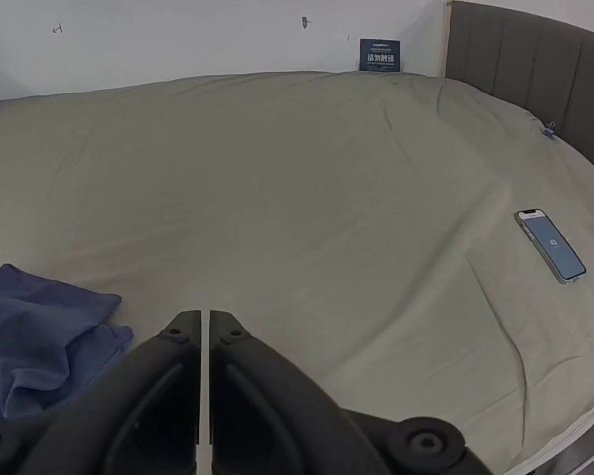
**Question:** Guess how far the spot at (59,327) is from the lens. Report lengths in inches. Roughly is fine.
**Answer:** 9 in

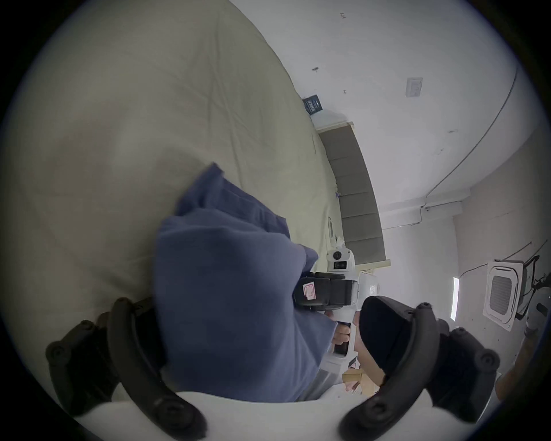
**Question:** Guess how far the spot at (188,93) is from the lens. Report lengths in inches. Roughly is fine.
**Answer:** 4 in

